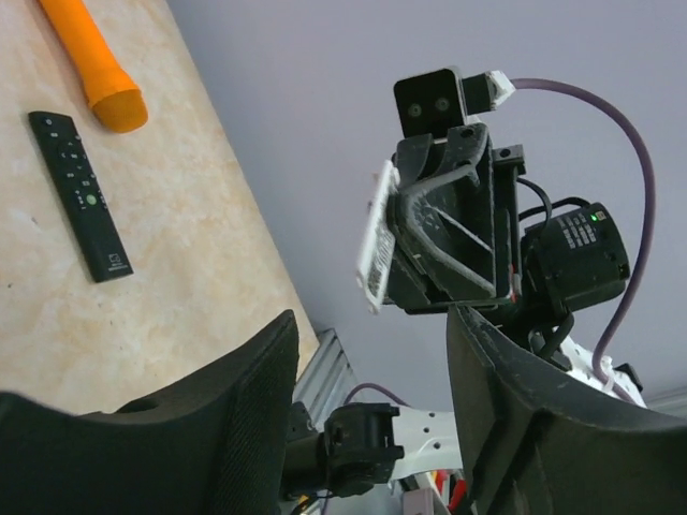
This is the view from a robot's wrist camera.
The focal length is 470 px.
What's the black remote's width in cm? 3.5 cm
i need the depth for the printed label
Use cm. 16.3 cm
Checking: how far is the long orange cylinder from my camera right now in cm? 43.6 cm
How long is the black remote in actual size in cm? 15.0 cm
